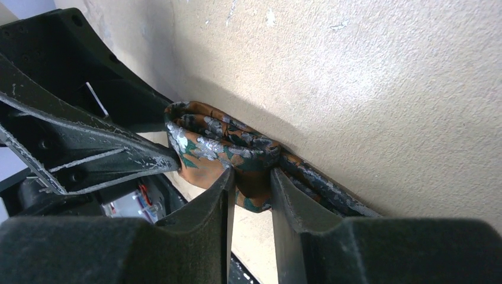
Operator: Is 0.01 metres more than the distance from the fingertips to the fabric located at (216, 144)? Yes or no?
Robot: No
